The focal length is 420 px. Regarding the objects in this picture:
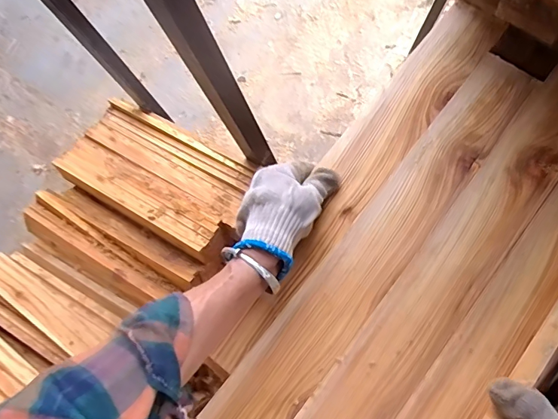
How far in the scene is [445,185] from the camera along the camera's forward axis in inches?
17.04

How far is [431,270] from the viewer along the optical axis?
1.335 ft

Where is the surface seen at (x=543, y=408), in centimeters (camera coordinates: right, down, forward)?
(19.7, 14.8, 27.9)

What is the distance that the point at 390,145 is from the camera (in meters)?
0.46

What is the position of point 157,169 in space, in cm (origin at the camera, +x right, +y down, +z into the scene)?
(-29.9, -9.8, 115.1)

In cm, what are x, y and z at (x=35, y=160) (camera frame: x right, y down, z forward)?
(-124.8, -24.8, 245.2)

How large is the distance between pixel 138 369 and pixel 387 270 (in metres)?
0.24

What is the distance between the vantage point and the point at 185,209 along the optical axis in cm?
107.0

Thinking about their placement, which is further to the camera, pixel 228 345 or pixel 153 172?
pixel 153 172

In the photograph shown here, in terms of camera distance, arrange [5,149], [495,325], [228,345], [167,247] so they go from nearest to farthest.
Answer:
[495,325], [228,345], [167,247], [5,149]

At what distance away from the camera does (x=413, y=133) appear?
0.46m

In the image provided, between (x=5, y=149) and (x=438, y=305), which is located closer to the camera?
(x=438, y=305)

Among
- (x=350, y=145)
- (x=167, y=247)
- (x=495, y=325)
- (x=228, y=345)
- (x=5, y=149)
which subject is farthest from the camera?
(x=5, y=149)

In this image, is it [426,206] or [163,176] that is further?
[163,176]

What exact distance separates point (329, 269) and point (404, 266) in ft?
0.26

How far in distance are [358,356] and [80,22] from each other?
94.0 cm

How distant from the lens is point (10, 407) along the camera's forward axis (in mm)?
284

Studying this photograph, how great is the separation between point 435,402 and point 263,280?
195 millimetres

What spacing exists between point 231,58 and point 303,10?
48.0cm

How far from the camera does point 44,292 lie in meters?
1.08

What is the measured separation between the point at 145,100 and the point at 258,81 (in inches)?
44.28

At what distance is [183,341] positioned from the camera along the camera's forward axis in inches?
13.10

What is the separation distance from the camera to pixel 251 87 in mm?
2255
